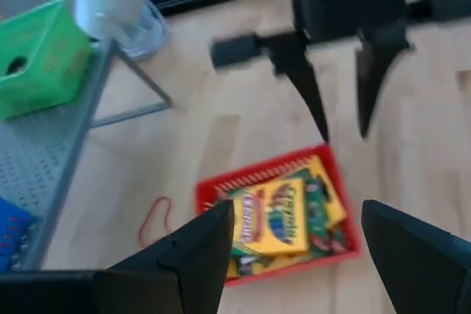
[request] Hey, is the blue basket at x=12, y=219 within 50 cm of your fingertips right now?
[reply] yes
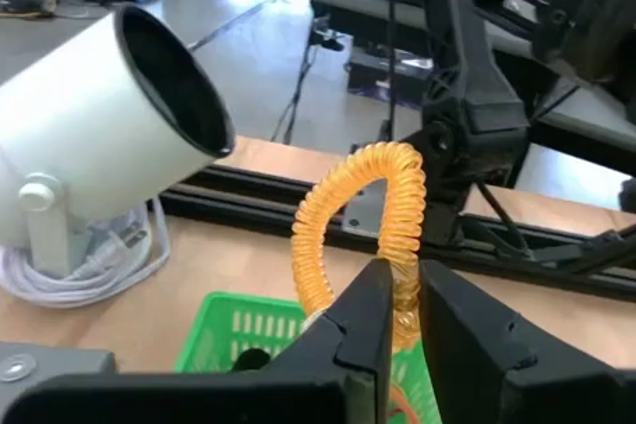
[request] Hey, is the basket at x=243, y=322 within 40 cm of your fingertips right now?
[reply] yes
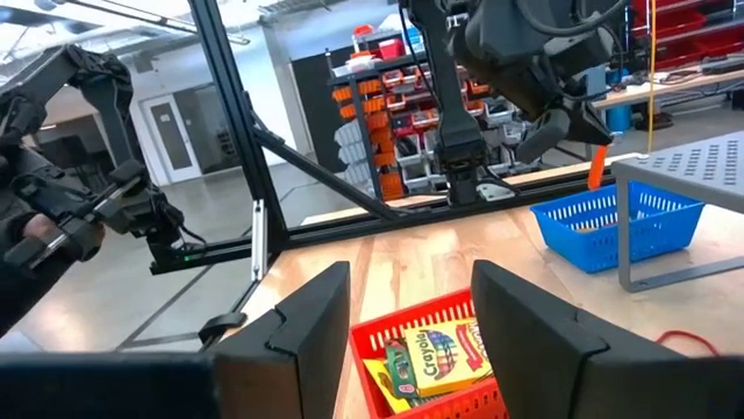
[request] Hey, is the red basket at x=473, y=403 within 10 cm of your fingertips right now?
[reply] no
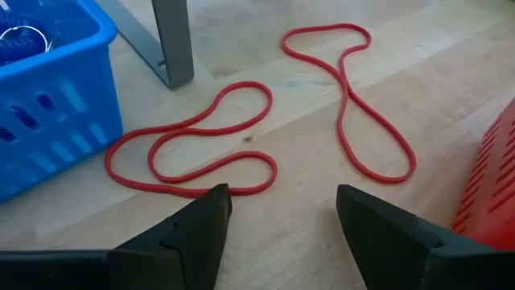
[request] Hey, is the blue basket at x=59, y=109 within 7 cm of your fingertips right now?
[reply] no
